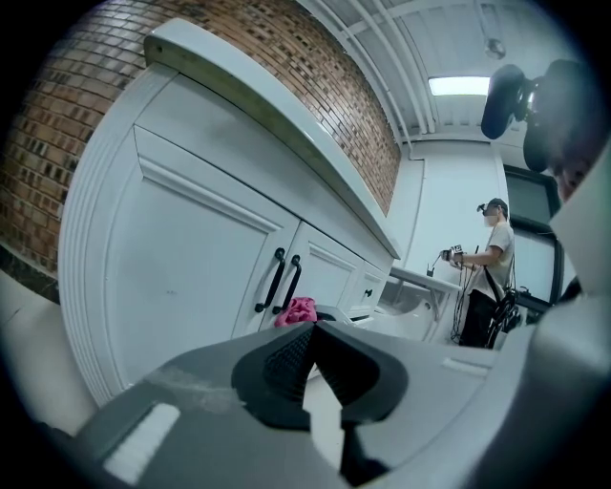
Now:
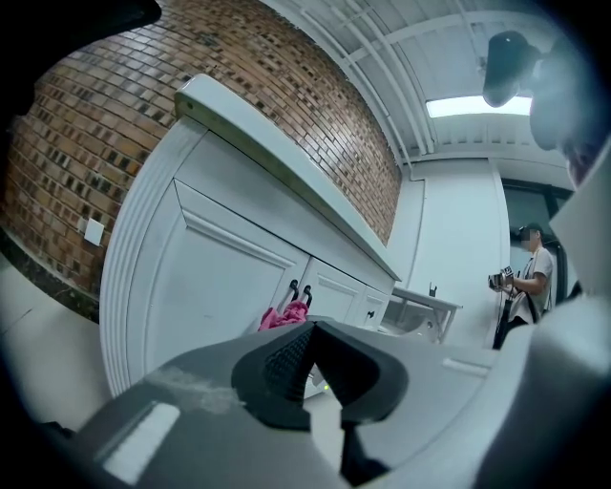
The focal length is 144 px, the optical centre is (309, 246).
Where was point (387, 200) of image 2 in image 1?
[385, 178]
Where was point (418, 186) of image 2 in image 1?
[417, 166]
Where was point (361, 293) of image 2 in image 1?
[358, 269]
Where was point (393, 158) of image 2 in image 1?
[392, 135]
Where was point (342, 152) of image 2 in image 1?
[338, 123]
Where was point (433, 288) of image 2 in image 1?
[431, 269]
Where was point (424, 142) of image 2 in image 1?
[425, 121]
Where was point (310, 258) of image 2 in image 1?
[300, 222]
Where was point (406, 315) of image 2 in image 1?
[402, 296]
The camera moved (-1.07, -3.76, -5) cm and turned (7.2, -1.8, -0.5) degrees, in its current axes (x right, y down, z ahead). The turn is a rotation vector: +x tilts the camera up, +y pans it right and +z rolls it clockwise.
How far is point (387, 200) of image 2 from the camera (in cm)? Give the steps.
Match in image 1: (385, 178)
Lens distortion: too large to triangulate
Depth ~ 160.1 cm
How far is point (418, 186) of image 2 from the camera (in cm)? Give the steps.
Match in image 1: (417, 166)
Lens distortion: too large to triangulate
Depth ~ 171.7 cm
